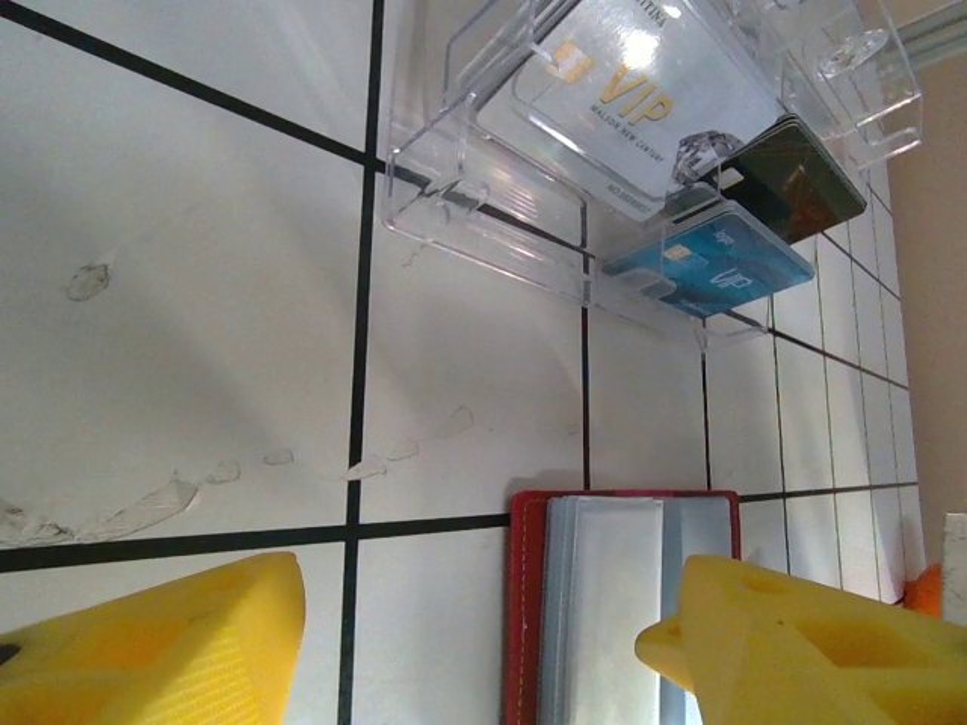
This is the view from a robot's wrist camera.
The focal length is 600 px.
If the camera panned left, would the blue card at [726, 262]'s distance from the centre of the view grow?
Options: no | yes
yes
If the left and right halves of the photo were swapped, would the dark card at [797, 172] end up in the right half?
Options: yes | no
no
In a depth map where nearer surfaces are rendered brighter, which of the blue card at [726, 262] or the white VIP card at [605, 91] would appear brighter?
Options: the white VIP card | the blue card
the white VIP card
Calling sorted(objects, key=lambda o: o.y) on pixel coordinates with y pointing down, which is first, the white VIP card at [605, 91] or the blue card at [726, 262]?
Options: the blue card | the white VIP card
the white VIP card
Passing an item from the spot of the dark card at [797, 172] to the spot of the white VIP card at [605, 91], which image direction does it move: right or left?
Options: left | right
left
If the items were numbered upward starting from the bottom of the picture, which of the white VIP card at [605, 91] or the blue card at [726, 262] gets the smaller number?
Options: the blue card | the white VIP card
the blue card
